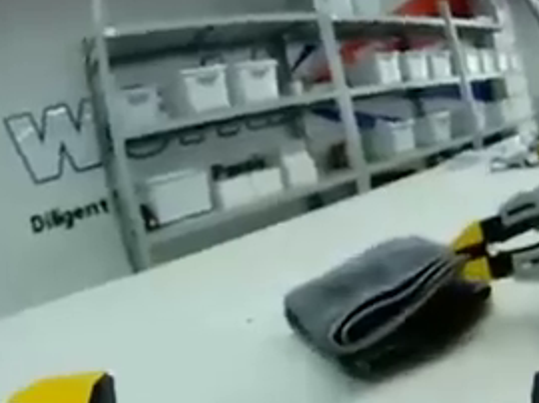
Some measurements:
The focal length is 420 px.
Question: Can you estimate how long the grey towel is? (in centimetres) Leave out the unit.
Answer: 15.9

